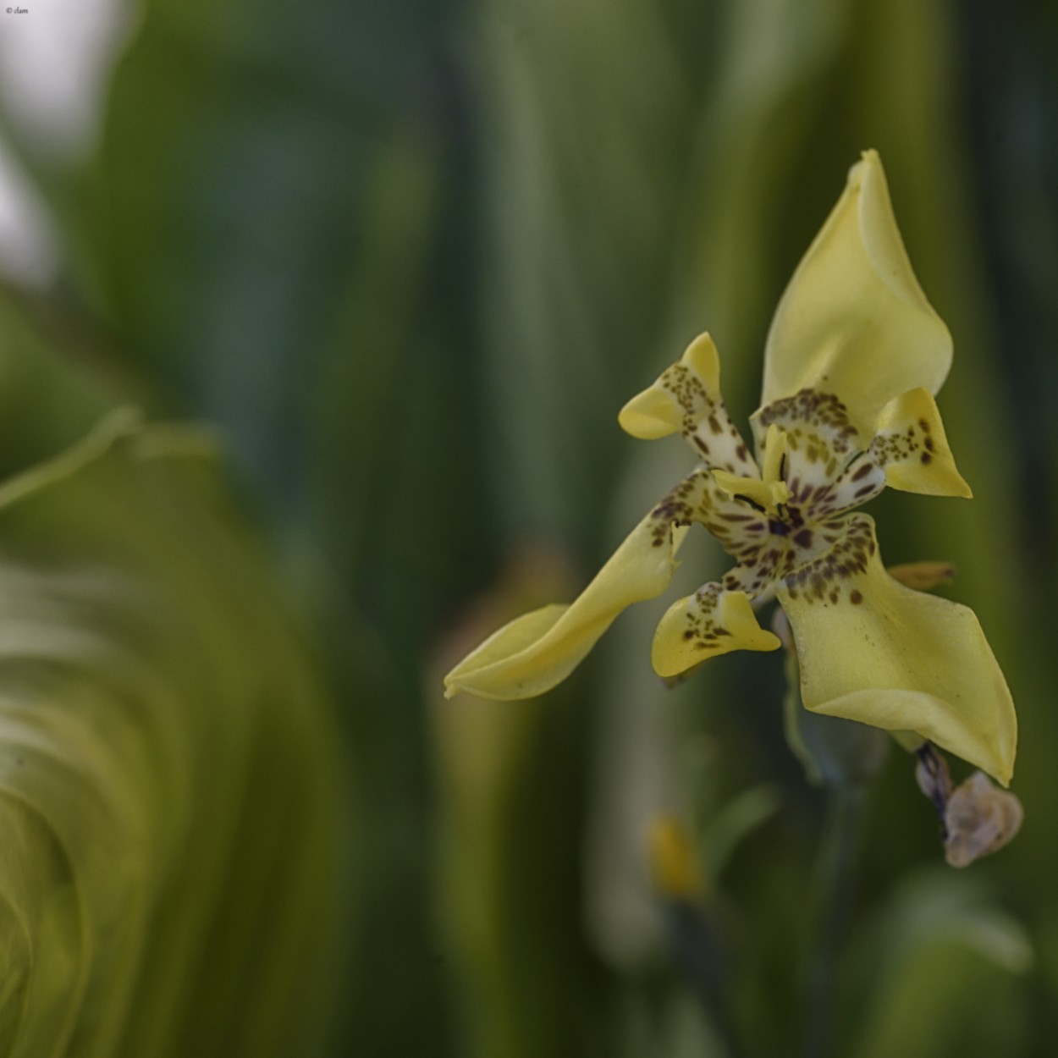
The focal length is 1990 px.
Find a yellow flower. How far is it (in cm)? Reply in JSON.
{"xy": [801, 507], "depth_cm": 20.8}
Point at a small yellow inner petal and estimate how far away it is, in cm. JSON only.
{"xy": [707, 630], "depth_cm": 19.5}
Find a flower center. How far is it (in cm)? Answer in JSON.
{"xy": [765, 483], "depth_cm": 20.5}
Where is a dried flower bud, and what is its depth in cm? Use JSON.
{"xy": [978, 820], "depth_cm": 20.5}
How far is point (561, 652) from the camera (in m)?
0.192
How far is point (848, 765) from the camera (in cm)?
20.8
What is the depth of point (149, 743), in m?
0.262
